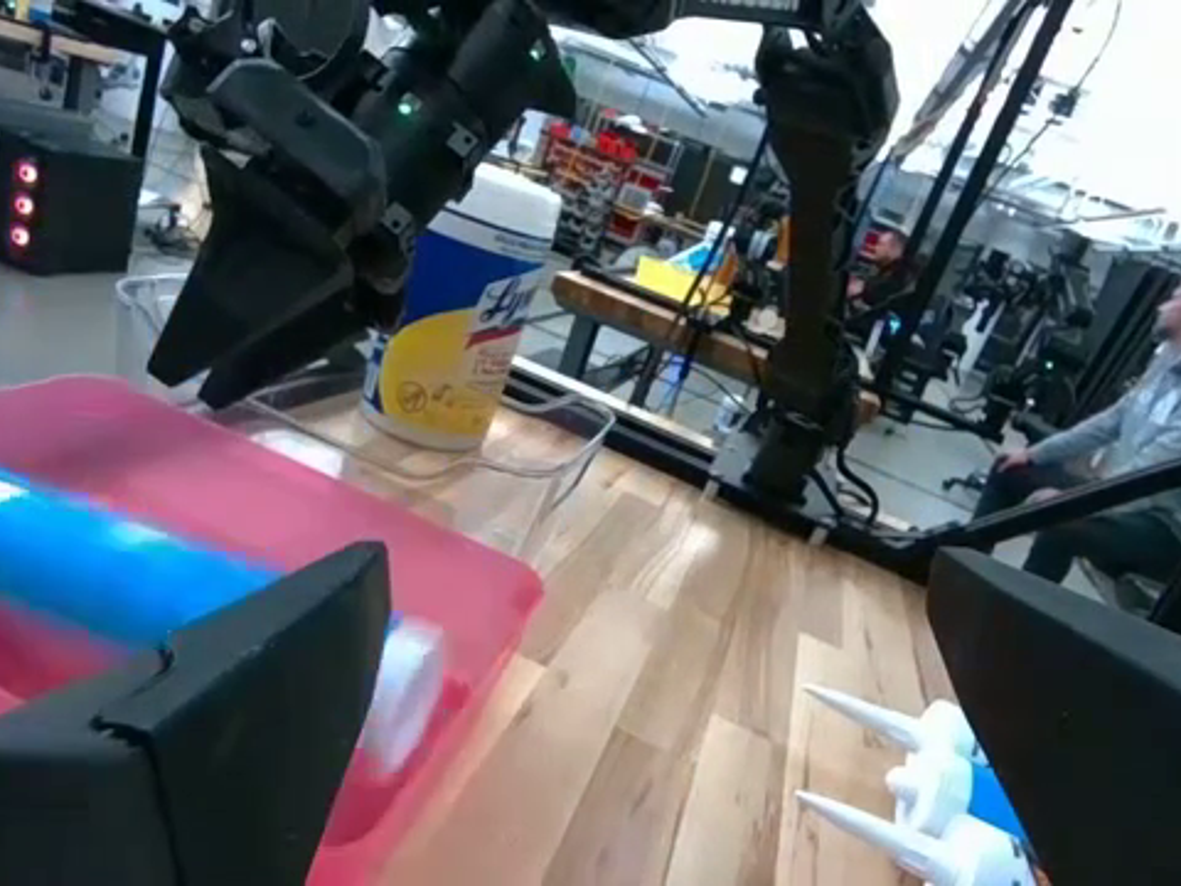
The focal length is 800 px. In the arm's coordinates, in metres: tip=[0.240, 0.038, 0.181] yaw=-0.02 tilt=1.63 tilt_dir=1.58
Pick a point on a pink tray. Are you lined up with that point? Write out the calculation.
Pink tray: pixel (82, 468)
Where the gripper would land, going straight down: below the picture
Gap right in the picture ≈ -0.231 m
Gap up in the picture ≈ 0.271 m
Picture right, in the arm's axes = (cos(yaw), sin(yaw)) = (cos(-0.02), sin(-0.02)) = (1.000, -0.020)
Picture up, in the arm's axes = (-sin(yaw), cos(yaw)) = (0.020, 1.000)
Move = gap right × picture right + gap up × picture up = -0.231 × (1.000, -0.020) + 0.271 × (0.020, 1.000) = (-0.226, 0.276) m
Goal = tip + move = (0.240, 0.038) + (-0.226, 0.276) = (0.014, 0.314) m
Length of the move = √((-0.226)² + 0.276²) = 0.357 m
Lined up (within 0.02 m)? 0.357 ≥ 0.02, so no
